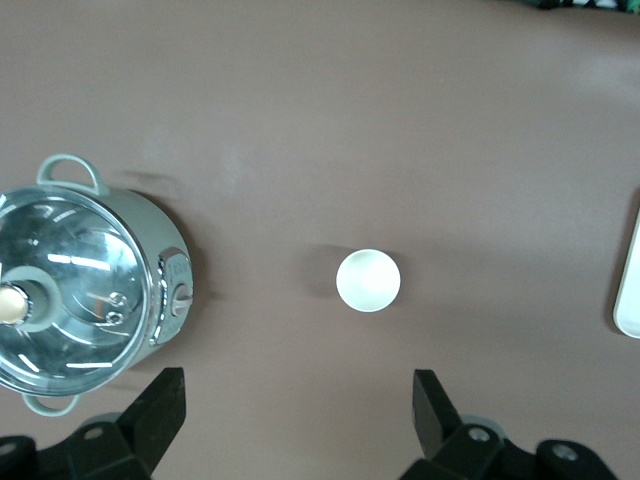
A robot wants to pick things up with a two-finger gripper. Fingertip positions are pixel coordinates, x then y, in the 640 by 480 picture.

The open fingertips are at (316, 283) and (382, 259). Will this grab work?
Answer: No

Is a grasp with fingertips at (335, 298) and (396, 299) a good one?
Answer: Yes

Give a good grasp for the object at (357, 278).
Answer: [[334, 290], [398, 262]]

